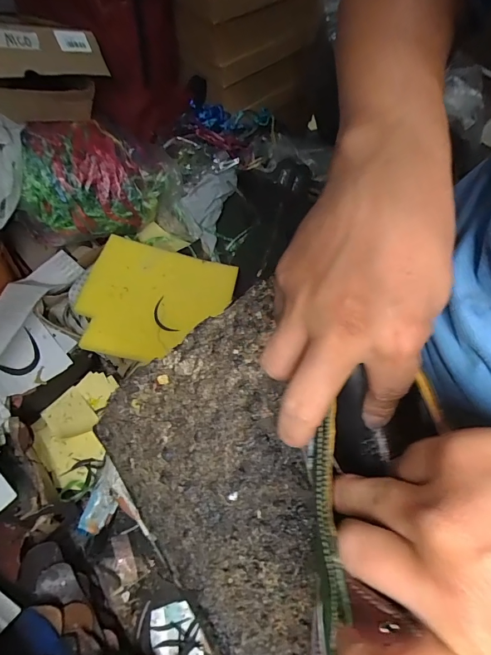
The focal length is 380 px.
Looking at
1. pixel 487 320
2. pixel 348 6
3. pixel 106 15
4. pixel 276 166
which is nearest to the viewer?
pixel 487 320

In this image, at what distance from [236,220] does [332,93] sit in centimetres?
51.0

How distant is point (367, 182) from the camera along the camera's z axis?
0.177m

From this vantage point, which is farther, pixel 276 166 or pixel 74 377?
pixel 276 166

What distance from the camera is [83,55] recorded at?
572 millimetres

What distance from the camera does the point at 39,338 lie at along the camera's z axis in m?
0.752

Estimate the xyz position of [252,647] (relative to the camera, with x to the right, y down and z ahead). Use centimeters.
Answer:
(0.5, 23.0, 27.0)

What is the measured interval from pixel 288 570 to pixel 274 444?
0.087m

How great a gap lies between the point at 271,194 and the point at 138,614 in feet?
2.849

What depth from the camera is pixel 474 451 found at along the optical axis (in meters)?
0.136

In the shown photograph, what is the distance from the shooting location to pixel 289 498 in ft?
0.942

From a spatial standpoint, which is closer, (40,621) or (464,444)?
(464,444)

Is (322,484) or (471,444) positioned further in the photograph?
(322,484)

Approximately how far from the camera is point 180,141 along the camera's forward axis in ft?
2.490

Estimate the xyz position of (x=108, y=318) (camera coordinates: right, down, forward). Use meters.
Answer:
(-0.254, -0.016, 0.698)

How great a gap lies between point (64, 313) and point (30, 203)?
21.9 centimetres

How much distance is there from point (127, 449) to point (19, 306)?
0.501 metres

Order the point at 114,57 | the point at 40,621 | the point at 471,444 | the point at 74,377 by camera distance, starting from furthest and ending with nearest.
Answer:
the point at 74,377 > the point at 114,57 > the point at 40,621 > the point at 471,444

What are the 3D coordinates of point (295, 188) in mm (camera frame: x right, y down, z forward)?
(121, -333, 903)

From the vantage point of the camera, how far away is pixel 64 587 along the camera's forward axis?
56.3cm

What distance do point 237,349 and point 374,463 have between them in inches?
5.59

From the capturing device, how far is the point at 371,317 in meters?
0.172

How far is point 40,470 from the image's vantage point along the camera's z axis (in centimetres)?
64.2
